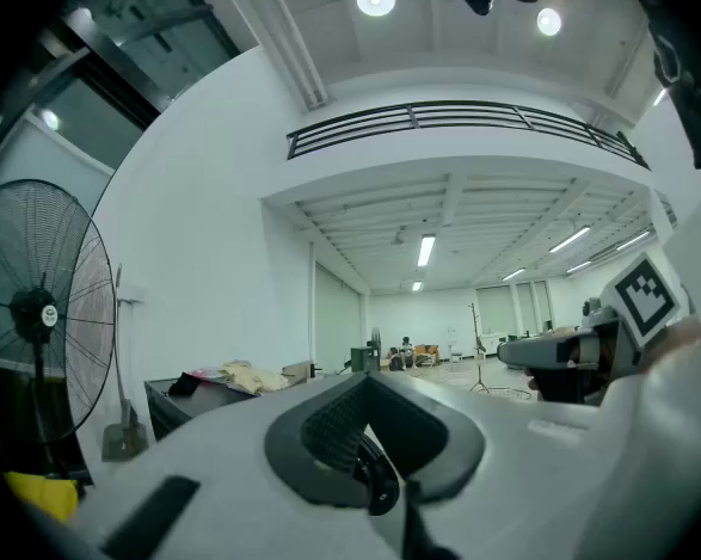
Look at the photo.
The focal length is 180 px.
Does the camera see the spot at pixel (324, 254) from a shorter distance than the spot at pixel (305, 128)?
no

What depth does the camera see the spot at pixel (311, 161) at?
approx. 1.59 m

What is the Euclidean distance between the spot at pixel (490, 250) and the spot at pixel (358, 270)?
approx. 3.19 m

is the spot at pixel (246, 344) nearer to camera compared to the spot at pixel (358, 270)
yes

quick check: the spot at pixel (278, 317) or the spot at pixel (490, 250) closer to cam?
the spot at pixel (278, 317)

